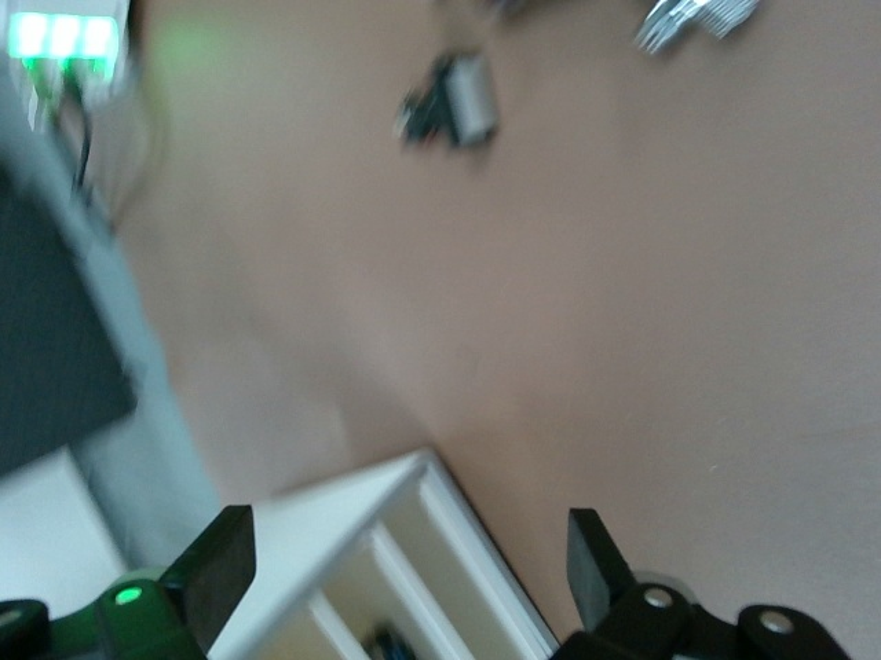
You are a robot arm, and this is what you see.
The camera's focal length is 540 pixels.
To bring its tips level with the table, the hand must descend 21.7 cm.
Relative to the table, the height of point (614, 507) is 0.0 cm.
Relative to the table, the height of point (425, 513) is 3.3 cm.
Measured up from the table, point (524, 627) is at 1.8 cm.
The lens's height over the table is 31.0 cm.
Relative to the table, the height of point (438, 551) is 3.5 cm.
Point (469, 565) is 2.5 cm above the table.
